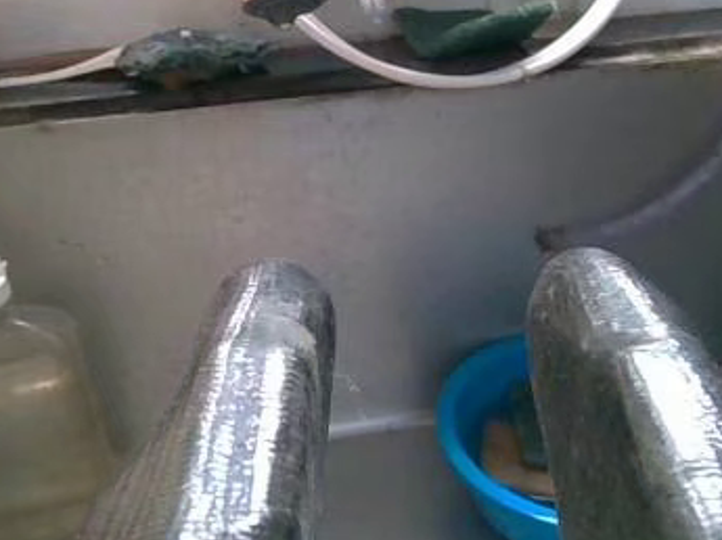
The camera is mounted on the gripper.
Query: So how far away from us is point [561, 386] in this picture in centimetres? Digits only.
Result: 8.8
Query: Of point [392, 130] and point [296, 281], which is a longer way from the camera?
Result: point [392, 130]
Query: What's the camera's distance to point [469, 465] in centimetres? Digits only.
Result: 41.5
